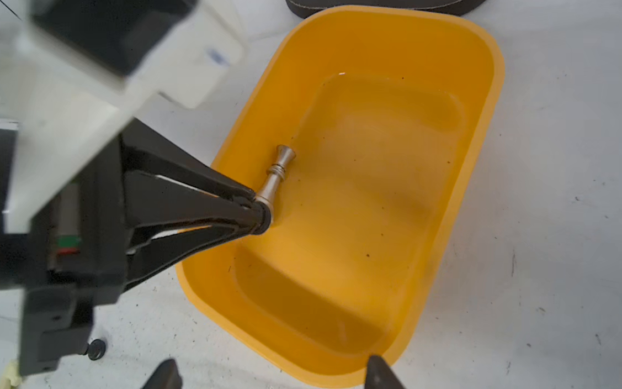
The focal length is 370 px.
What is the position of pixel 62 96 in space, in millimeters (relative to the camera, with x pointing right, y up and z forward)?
(-70, 26, 95)

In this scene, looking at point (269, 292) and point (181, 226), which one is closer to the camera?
point (181, 226)

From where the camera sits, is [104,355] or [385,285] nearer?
[385,285]

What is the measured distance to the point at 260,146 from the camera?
12.16 inches

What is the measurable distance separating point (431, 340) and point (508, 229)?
3.43 inches

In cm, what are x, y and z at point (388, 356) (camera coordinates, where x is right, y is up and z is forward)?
(3.8, -7.6, 20.1)

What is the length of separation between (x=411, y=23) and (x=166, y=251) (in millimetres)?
230

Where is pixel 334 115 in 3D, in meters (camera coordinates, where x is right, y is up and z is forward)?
(0.019, 0.067, 0.336)

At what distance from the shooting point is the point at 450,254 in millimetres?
273

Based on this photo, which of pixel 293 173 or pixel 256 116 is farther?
pixel 293 173

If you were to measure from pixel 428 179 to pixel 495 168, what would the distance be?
0.154 feet

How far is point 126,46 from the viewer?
0.086 metres

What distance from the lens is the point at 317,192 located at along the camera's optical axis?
0.311m

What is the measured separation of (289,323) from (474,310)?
12.3 cm

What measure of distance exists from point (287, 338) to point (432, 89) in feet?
0.705

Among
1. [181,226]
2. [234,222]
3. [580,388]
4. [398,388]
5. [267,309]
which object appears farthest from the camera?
[267,309]

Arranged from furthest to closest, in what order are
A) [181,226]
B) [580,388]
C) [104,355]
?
1. [104,355]
2. [580,388]
3. [181,226]

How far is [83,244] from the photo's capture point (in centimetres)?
11.5

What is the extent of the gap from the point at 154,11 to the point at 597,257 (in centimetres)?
28.1

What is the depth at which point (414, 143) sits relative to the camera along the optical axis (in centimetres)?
30.7

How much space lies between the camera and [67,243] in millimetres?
113

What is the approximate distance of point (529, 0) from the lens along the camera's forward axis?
0.336 m

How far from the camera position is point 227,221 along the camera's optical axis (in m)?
0.180
